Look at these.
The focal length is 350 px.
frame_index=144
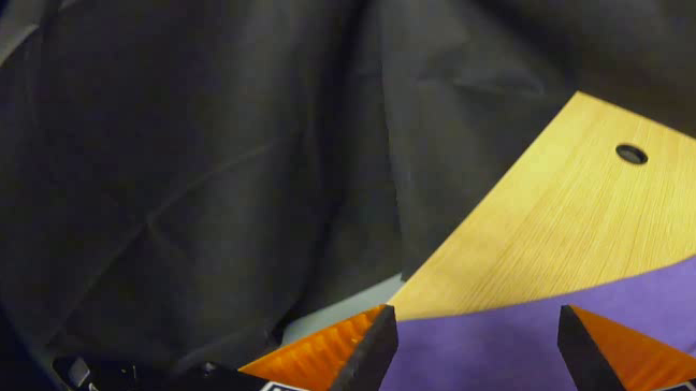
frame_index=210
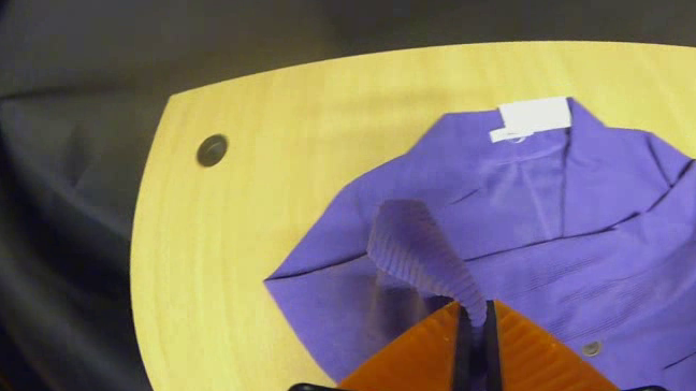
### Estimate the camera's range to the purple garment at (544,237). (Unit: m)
0.320

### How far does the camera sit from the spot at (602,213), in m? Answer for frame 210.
0.301

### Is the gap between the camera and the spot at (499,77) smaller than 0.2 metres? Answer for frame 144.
Nope.

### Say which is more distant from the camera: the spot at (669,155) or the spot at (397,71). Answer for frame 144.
spot at (397,71)

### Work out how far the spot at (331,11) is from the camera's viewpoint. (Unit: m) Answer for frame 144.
0.268

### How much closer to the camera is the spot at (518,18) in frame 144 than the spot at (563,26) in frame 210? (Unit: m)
0.158

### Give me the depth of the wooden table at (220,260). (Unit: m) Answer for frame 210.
0.439

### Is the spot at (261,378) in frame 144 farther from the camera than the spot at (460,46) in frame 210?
Nope.

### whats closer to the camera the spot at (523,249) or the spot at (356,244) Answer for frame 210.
spot at (523,249)

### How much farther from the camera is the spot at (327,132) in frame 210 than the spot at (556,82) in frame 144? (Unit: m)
0.225

